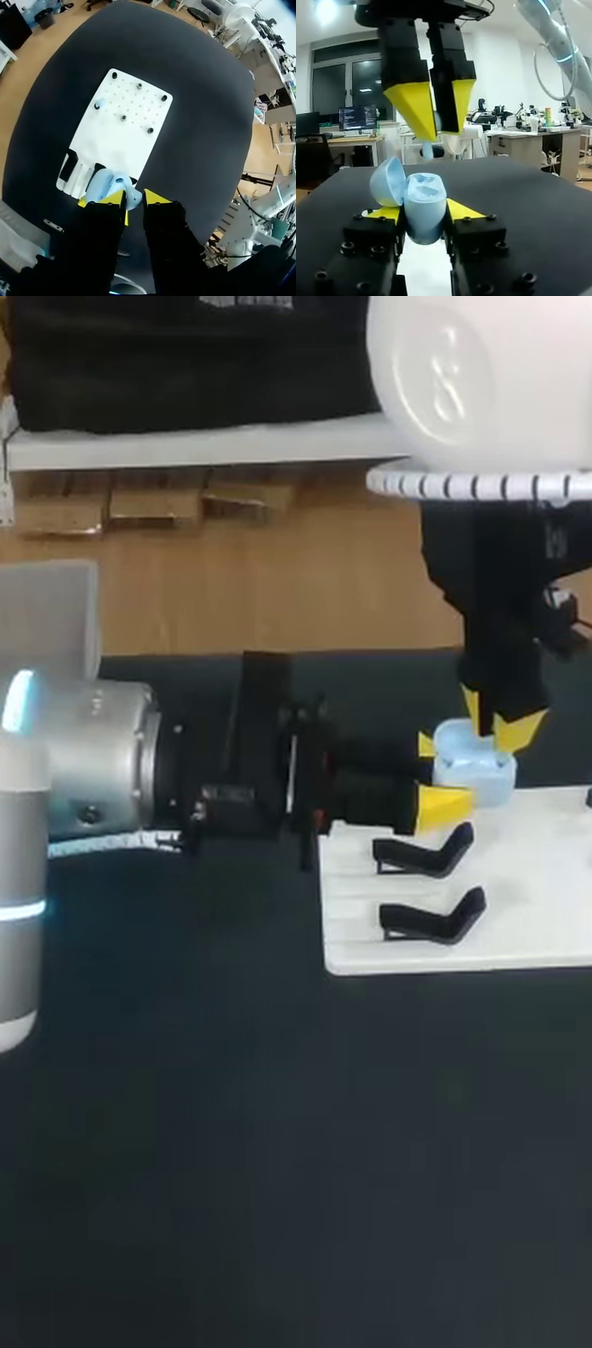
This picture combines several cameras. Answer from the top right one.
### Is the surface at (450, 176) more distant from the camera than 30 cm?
Yes

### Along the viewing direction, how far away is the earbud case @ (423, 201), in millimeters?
Estimated at 99 mm.

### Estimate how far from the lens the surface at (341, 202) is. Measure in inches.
That's 13.7 in.

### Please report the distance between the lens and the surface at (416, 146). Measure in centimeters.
It's about 243.1 cm away.

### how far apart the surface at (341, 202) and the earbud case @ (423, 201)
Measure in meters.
Best guess: 0.346 m.

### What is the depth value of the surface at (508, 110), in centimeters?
Close to 287.2 cm.

